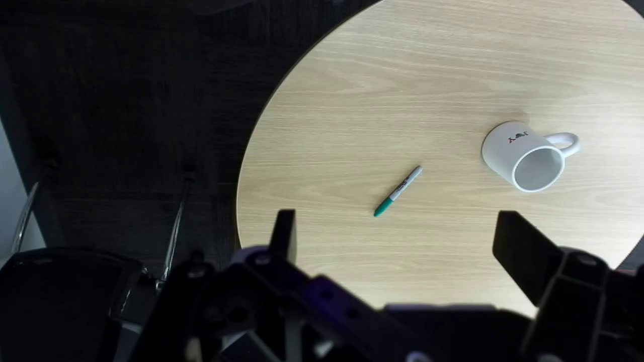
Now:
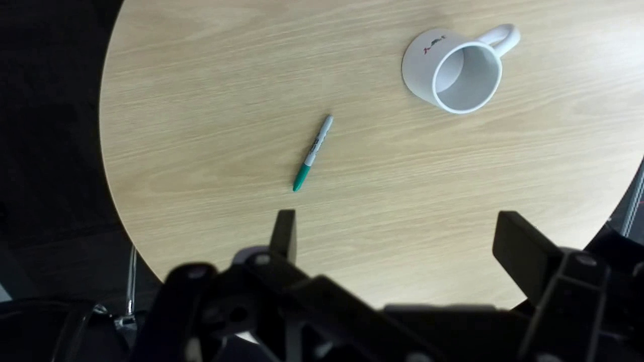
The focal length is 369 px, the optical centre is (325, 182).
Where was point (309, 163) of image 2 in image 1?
[393, 198]
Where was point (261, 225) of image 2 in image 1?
[339, 236]
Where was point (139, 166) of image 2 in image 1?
[267, 174]
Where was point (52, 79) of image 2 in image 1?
[138, 56]
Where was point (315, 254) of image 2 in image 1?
[371, 267]
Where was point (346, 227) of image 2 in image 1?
[402, 251]
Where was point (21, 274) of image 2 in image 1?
[55, 221]
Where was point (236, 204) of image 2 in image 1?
[327, 217]
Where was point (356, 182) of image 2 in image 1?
[422, 218]
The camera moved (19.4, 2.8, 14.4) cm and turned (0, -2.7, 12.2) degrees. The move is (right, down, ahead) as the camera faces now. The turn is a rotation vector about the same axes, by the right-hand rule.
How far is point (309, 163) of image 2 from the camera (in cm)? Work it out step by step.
Same point in image 1: (393, 198)
Lens distortion: small
Without the rotation = (393, 198) rotated by (0, 2.7, -12.2) degrees = (413, 181)
Parallax in x = 413 - 309 = 104 px
Pixels from centre = 413 - 325 = 88 px
Depth = (focal length × move right - pixels from centre × move ahead) / parallax = (369 × 19.4 - 88 × 14.4) / 104 = (7158.6 - 1267.2) / 104 = 5891.4 / 104 = 56.6 cm
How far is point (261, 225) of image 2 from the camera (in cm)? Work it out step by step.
Same point in image 1: (339, 236)
Lens distortion: small
Without the rotation = (339, 236) rotated by (0, 2.7, -12.2) degrees = (367, 230)
Parallax in x = 367 - 261 = 106 px
Pixels from centre = 367 - 325 = 42 px
Depth = (focal length × move right - pixels from centre × move ahead) / parallax = (369 × 19.4 - 42 × 14.4) / 106 = (7158.6 - 604.8) / 106 = 6553.8 / 106 = 61.8 cm
